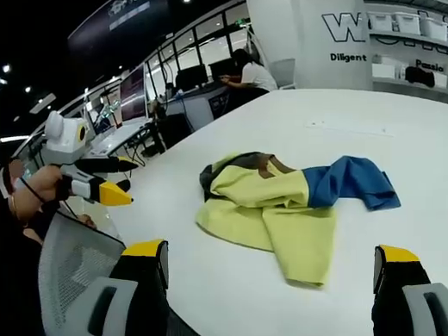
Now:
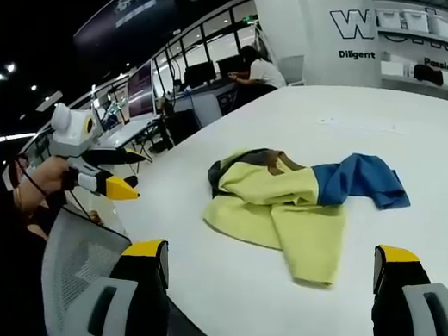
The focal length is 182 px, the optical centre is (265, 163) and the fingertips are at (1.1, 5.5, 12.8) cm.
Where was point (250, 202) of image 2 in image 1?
[241, 205]
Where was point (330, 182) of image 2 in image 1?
[320, 184]
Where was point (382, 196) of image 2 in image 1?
[372, 197]
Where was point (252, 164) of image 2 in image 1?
[243, 167]
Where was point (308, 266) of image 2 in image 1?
[300, 267]
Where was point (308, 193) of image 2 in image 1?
[298, 195]
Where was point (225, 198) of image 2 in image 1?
[217, 201]
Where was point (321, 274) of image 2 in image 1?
[313, 275]
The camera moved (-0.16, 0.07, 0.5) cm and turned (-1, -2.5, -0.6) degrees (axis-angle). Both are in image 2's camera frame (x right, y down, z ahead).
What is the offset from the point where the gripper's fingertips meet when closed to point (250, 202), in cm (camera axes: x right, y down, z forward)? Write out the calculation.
Match in image 1: (241, 205)
Lens distortion: small
Corrected for the turn = (241, 205) rotated by (1, 2.5, 0.6) degrees = (249, 201)
Shift in x = 249 - 250 = -1 px, too small to triangulate
Depth by eye: about 29.1 cm
Right of the camera = (x - centre x) * depth / focal length = (250 - 265) * 29.1 / 182 = -2.4 cm
Down from the camera = (y - centre y) * depth / focal length = (202 - 163) * 29.1 / 182 = 6.2 cm
Offset = (right, down, depth) - fingertips = (-2.4, 6.2, 29.1) - (1.1, 5.5, 12.8) = (-3.5, 0.7, 16.3) cm
Is that point where the fingertips would close? no
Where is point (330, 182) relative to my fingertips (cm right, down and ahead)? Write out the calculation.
Match in image 1: (320, 184)
Lens distortion: small
Corrected for the turn = (320, 184) rotated by (1, 2.5, 0.6) degrees = (328, 182)
Shift in x = 328 - 330 = -2 px, too small to triangulate
Depth by eye: about 26.3 cm
Right of the camera: about 9.9 cm
Down from the camera: about 2.9 cm
Offset = (right, down, depth) - fingertips = (9.9, 2.9, 26.3) - (1.1, 5.5, 12.8) = (8.8, -2.6, 13.5) cm
Is that point where the fingertips would close? no
